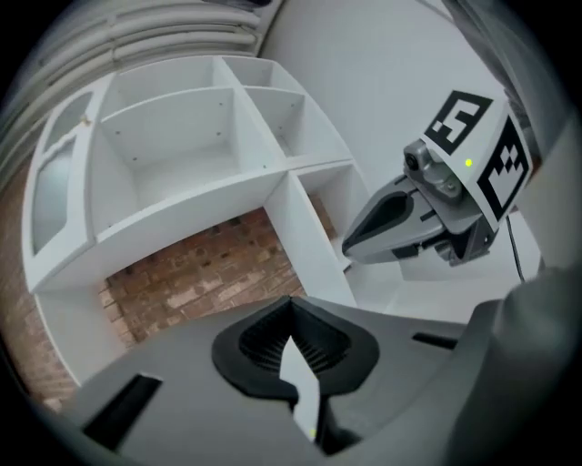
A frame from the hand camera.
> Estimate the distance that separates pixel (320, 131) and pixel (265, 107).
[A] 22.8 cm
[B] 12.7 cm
[A]
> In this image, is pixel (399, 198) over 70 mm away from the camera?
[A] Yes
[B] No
[A]
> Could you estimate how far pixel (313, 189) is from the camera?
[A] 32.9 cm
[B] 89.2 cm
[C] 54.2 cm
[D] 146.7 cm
[C]
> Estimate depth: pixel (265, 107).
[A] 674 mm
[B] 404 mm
[B]
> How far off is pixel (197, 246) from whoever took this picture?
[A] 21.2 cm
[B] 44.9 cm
[B]
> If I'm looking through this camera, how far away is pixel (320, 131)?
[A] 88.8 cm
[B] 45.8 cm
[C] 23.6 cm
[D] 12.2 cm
[B]
